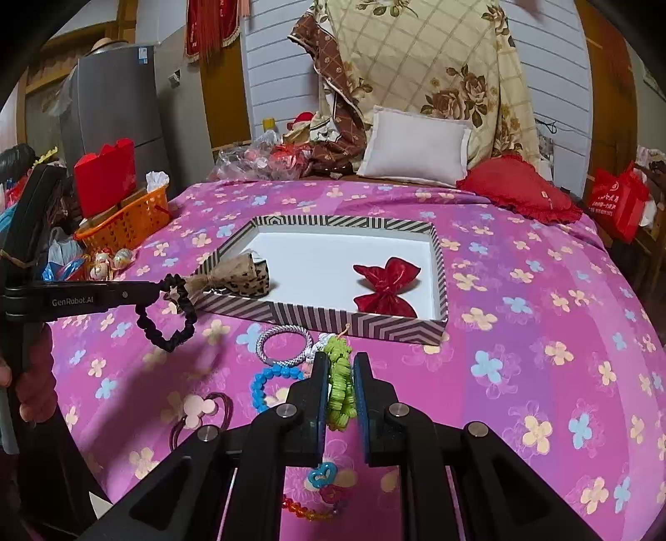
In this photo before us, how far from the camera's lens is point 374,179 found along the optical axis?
88.8 centimetres

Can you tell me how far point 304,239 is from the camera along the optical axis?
1.452 feet

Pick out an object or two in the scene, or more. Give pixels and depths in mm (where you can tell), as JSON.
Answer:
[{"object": "striped box tray", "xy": [375, 327], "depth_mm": 251}, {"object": "red bow", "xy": [385, 287], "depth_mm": 296}, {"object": "orange basket", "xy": [125, 221], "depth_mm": 492}, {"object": "blue bead bracelet", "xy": [271, 385]}, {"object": "black scrunchie", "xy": [171, 318], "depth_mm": 311}, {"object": "leopard ribbon bow", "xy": [239, 275], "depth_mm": 295}]

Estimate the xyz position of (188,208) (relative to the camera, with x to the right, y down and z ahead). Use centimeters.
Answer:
(-47.3, -28.1, 69.5)

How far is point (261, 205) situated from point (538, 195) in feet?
2.514

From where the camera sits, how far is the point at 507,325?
26.0 centimetres

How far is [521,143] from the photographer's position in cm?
67.5

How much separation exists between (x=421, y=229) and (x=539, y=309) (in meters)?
0.229

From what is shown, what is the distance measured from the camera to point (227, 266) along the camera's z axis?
0.966ft

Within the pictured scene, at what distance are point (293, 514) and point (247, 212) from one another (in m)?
0.629

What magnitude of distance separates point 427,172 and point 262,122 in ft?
3.107

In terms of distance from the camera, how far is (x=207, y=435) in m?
0.060

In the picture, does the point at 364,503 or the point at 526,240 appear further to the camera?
the point at 526,240

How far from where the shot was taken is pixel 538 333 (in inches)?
9.53

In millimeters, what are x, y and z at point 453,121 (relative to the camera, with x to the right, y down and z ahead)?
(495, -729, 808)

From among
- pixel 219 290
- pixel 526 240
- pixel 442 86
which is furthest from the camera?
pixel 442 86

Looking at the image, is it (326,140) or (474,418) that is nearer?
(474,418)

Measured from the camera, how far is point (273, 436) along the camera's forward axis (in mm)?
64
